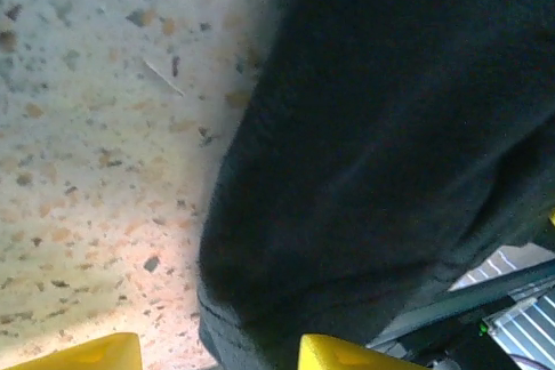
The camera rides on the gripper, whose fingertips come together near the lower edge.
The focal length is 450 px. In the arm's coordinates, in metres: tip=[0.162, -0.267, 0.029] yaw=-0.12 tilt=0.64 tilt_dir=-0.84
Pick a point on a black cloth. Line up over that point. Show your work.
Black cloth: pixel (404, 144)
Going straight down, the gripper lands at: (183, 291)
Gap right in the picture ≈ 0.051 m
Gap up in the picture ≈ 0.028 m
Picture right, in the arm's axes = (cos(yaw), sin(yaw)) = (cos(-0.12), sin(-0.12)) = (0.993, -0.120)
Picture up, in the arm's axes = (-sin(yaw), cos(yaw)) = (0.120, 0.993)
Move = gap right × picture right + gap up × picture up = 0.051 × (0.993, -0.120) + 0.028 × (0.120, 0.993) = (0.054, 0.022) m
Goal = tip + move = (0.162, -0.267) + (0.054, 0.022) = (0.216, -0.245) m
Distance to move = √(0.054² + 0.022²) = 0.058 m
Lined up to begin with (within 0.02 m)? 0.058 ≥ 0.02, so no
